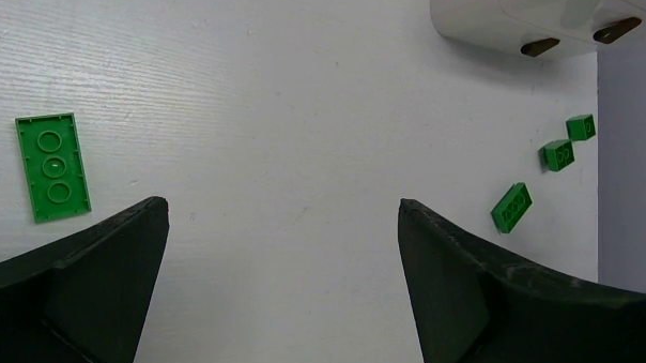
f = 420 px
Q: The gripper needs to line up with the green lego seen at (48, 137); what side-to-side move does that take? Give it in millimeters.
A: The left/right displacement of the green lego seen at (48, 137) relative to the tool tip is 149 mm left.
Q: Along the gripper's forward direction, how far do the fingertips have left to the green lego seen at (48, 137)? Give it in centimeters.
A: For the fingertips to be even with the green lego seen at (48, 137), the arm must advance 9.2 cm.
